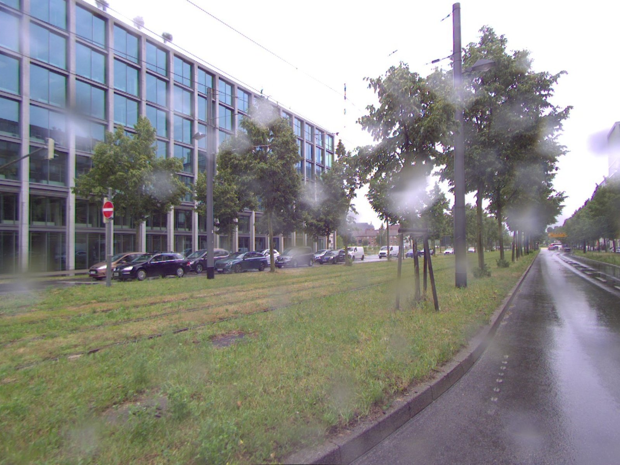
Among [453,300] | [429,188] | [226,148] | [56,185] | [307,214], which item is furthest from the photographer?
[429,188]

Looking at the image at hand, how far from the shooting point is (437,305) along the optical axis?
7.77m

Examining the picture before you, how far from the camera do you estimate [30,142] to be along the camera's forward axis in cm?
3203

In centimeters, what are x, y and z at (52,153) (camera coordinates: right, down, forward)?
(-1129, -332, 1648)

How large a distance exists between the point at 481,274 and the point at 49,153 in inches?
755

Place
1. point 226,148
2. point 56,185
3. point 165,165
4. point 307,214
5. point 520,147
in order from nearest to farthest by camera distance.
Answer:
point 520,147 < point 226,148 < point 165,165 < point 56,185 < point 307,214

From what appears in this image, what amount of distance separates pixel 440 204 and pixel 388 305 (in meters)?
50.6

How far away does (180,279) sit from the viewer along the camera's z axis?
50.1 ft

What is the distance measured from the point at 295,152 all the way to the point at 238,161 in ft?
13.4

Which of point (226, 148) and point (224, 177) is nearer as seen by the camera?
point (226, 148)

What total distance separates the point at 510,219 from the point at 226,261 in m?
26.0

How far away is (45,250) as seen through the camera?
113 ft

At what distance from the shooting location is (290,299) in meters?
10.0

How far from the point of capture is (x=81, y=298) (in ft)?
33.0

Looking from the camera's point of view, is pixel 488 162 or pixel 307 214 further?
pixel 307 214

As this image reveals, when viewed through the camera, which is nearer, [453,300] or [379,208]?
[453,300]

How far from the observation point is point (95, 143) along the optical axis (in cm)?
2647

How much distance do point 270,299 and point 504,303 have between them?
5743 mm

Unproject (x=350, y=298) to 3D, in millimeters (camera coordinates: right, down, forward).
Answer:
(999, 1598, 9537)

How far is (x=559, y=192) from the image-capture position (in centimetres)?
4080

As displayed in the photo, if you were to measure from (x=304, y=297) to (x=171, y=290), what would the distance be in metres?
5.08

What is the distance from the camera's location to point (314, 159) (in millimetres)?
73697

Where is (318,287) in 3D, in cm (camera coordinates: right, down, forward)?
(27, 172, 1243)
